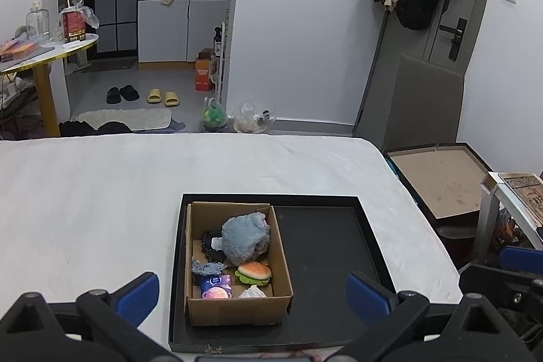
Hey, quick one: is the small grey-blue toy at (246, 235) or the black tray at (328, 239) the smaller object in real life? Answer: The small grey-blue toy
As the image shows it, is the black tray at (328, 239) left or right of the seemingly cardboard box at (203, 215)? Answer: Right
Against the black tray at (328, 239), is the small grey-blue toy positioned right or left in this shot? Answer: Left
